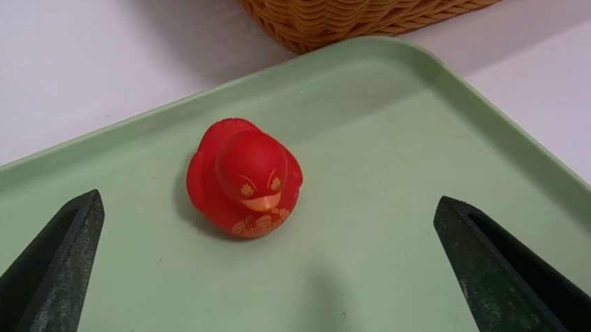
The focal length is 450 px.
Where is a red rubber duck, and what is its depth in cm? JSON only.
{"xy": [245, 172], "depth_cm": 15.7}
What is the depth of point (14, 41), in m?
0.268
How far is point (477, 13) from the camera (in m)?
0.276
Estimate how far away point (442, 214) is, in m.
0.118
